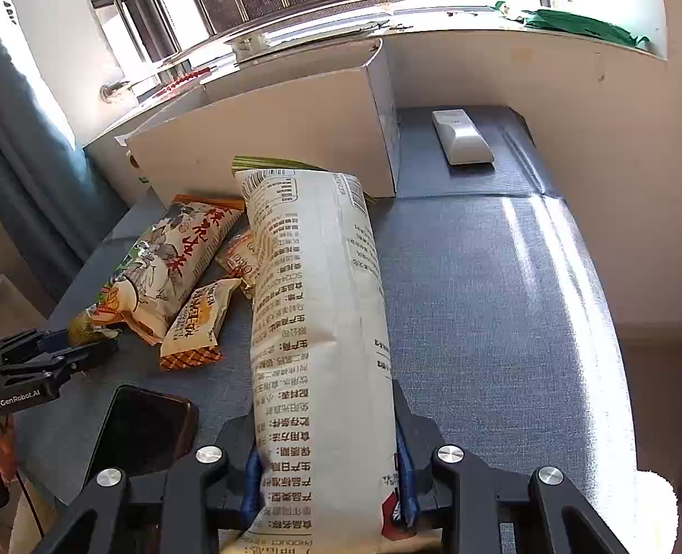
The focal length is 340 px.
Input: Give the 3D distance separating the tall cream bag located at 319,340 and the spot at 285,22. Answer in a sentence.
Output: The straight-line distance between the tall cream bag located at 319,340 and the spot at 285,22 is 98.7 cm.
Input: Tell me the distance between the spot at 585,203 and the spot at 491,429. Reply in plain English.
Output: Straight-line distance, the spot at 585,203 to the spot at 491,429: 54.0 cm.
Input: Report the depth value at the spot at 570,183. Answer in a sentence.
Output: From where the picture was taken, the spot at 570,183 is about 46.9 cm away.
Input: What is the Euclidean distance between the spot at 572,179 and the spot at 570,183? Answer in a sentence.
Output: The direct distance between the spot at 572,179 and the spot at 570,183 works out to 0.9 cm.
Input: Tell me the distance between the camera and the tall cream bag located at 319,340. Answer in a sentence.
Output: In this image, the depth of the tall cream bag located at 319,340 is roughly 8.5 cm.
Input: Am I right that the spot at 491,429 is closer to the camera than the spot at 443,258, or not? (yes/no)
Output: Yes
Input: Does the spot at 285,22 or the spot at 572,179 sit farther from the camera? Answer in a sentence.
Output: Of the pair the spot at 285,22 and the spot at 572,179, the one farther out is the spot at 285,22.
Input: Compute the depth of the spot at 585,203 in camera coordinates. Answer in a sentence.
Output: Judging by eye, the spot at 585,203 is 48.2 cm from the camera.
